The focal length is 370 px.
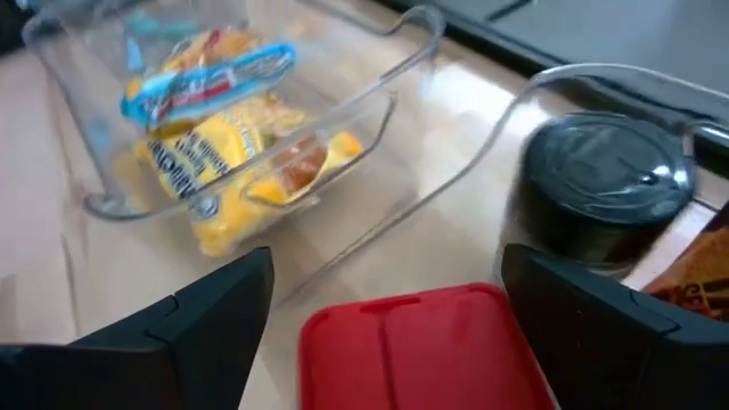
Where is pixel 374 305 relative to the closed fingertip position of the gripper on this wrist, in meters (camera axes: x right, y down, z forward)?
(-0.007, 0.013, 0.003)

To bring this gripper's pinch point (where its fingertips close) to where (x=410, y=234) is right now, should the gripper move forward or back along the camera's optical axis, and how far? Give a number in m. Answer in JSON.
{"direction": "forward", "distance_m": 0.118}

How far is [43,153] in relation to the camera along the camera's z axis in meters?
0.340

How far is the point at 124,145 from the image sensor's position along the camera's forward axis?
32.8 cm

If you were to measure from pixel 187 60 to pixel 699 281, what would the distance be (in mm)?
295

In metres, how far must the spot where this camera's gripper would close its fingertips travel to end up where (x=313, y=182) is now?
0.119

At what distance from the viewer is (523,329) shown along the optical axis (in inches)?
4.04

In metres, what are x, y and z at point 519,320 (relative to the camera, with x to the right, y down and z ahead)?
(0.045, 0.033, 0.105)

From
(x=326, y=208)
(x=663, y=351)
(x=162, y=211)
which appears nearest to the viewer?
(x=663, y=351)

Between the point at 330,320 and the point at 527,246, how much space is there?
6.6 cm

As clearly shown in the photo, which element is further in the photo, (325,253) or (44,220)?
(44,220)

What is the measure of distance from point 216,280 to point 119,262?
214 mm

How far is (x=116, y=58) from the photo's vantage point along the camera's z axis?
435 mm

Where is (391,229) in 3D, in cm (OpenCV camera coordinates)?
(1.8, 1.7, 23.1)

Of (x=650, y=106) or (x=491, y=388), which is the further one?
(x=650, y=106)

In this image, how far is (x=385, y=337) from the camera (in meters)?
0.106

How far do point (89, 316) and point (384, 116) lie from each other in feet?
0.794

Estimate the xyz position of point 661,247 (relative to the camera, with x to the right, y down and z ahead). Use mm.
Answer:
(160, 24, 197)

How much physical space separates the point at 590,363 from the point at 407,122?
23.3cm

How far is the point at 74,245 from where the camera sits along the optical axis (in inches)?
10.39

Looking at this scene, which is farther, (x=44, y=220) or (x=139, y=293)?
(x=44, y=220)

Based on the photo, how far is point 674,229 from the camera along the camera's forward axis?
0.202 metres

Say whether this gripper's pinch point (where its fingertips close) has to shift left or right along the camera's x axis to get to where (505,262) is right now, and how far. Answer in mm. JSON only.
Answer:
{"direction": "right", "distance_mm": 34}

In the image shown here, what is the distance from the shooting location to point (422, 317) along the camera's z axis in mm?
108

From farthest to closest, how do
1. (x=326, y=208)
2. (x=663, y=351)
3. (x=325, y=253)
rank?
(x=326, y=208)
(x=325, y=253)
(x=663, y=351)

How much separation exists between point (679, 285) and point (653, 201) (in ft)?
0.173

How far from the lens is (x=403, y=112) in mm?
297
